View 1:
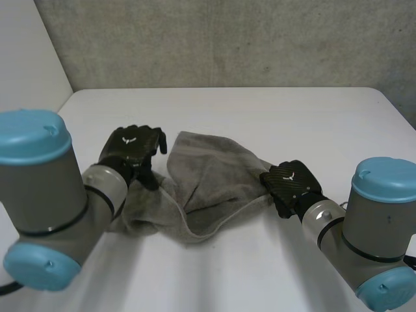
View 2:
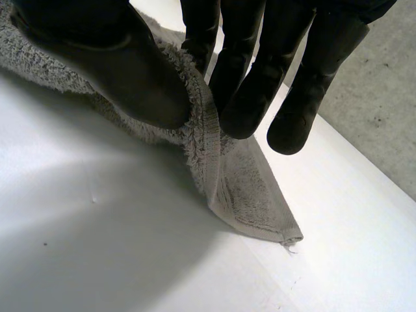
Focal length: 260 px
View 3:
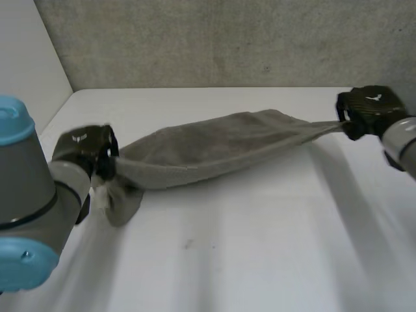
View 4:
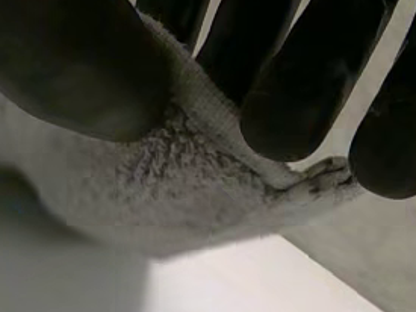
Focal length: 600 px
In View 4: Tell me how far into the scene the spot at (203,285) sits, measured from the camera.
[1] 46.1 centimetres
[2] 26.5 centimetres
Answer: 1
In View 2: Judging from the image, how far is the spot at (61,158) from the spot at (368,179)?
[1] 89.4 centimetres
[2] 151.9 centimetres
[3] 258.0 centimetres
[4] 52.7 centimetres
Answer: 4
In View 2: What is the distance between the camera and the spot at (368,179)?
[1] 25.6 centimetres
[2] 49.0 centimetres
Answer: 2
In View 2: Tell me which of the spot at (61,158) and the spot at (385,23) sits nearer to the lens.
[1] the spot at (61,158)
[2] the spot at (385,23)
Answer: 1
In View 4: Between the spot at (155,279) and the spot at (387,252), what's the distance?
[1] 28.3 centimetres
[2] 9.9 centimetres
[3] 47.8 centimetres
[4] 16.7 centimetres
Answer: 1
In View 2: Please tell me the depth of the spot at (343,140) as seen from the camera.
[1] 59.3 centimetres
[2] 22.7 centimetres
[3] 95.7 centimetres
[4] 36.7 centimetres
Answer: 1
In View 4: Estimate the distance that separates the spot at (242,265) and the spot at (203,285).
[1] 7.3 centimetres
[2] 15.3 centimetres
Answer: 1
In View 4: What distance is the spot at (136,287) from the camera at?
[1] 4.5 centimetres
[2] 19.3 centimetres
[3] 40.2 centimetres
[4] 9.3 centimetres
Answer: 3
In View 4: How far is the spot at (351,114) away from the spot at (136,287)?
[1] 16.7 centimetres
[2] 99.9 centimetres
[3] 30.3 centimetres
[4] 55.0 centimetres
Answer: 3
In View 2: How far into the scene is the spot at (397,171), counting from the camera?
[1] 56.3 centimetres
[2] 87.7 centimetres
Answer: 1
